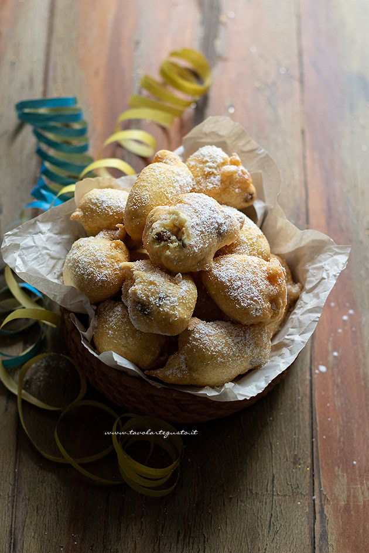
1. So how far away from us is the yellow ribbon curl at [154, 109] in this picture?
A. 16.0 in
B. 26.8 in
B. 26.8 in
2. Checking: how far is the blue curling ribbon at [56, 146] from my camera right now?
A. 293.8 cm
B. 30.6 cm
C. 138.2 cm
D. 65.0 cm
D. 65.0 cm
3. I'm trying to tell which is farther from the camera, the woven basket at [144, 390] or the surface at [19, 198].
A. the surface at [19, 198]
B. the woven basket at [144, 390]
A. the surface at [19, 198]
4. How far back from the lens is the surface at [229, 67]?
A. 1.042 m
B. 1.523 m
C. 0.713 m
C. 0.713 m
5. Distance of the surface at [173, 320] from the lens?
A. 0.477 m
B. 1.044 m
A. 0.477 m
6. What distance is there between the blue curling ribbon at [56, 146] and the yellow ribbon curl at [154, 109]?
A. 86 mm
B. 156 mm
A. 86 mm
